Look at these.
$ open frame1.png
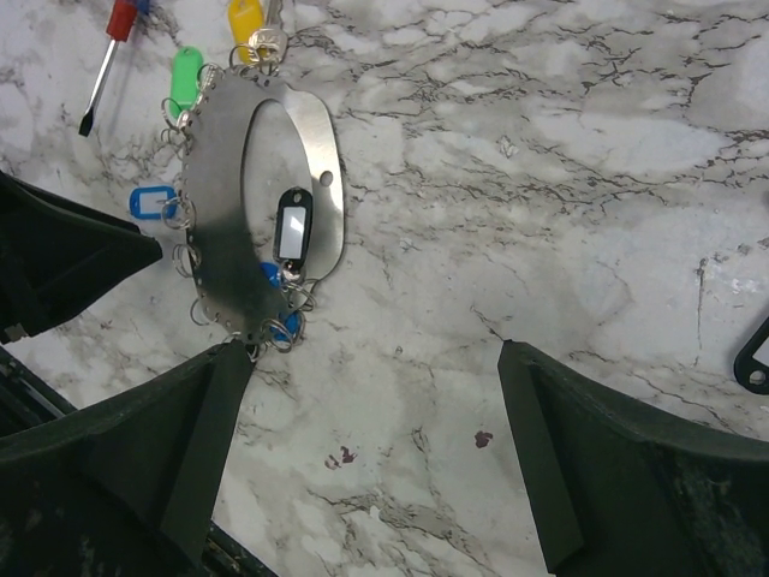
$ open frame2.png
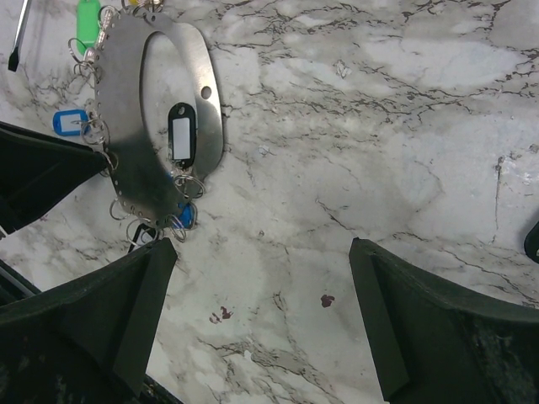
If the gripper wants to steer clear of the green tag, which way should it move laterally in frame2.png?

Right

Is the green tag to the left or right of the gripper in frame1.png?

Left

